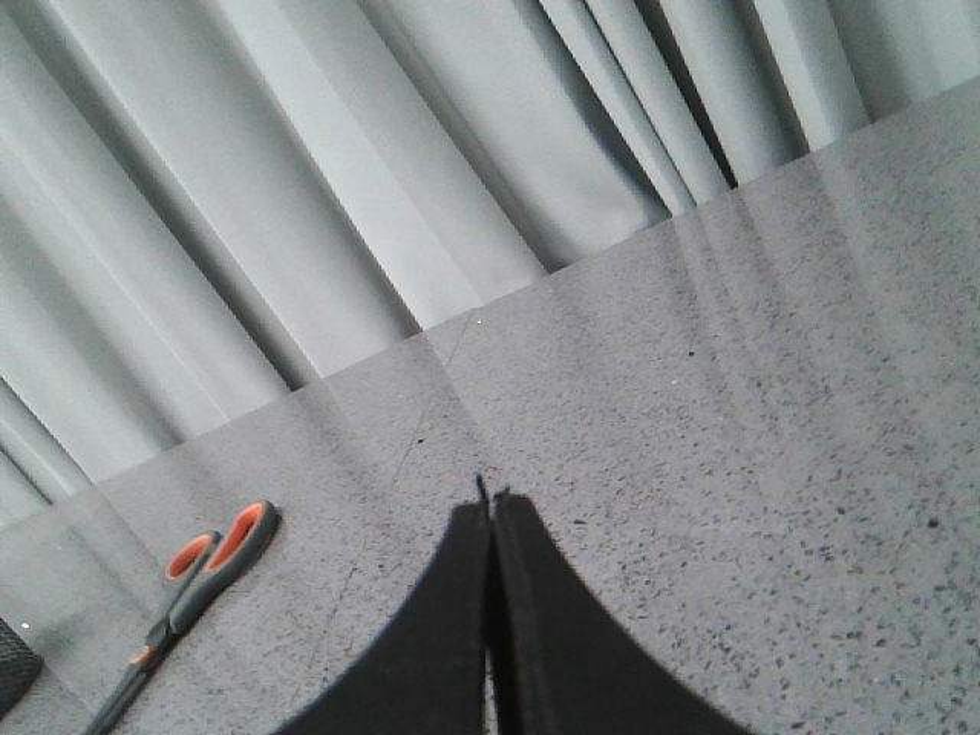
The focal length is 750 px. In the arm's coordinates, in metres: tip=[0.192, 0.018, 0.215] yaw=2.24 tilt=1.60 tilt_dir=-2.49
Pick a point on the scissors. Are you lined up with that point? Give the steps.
Scissors: pixel (209, 562)
Where the gripper would land if lowered vertically: below the image
Offset right in the image ≈ -0.237 m
Offset up in the image ≈ 0.278 m
Image right, in the arm's axes = (cos(yaw), sin(yaw)) = (cos(2.24), sin(2.24)) = (-0.620, 0.784)
Image up, in the arm's axes = (-sin(yaw), cos(yaw)) = (-0.784, -0.620)
Move = offset right · image right + offset up · image up = -0.237 · (-0.620, 0.784) + 0.278 · (-0.784, -0.620) = (-0.071, -0.358) m
New position = tip + move = (0.192, 0.018) + (-0.071, -0.358) = (0.121, -0.340) m
Length of the move = √((-0.071)² + (-0.358)²) = 0.365 m
Lined up (within 0.02 m)? 0.365 ≥ 0.02, so no
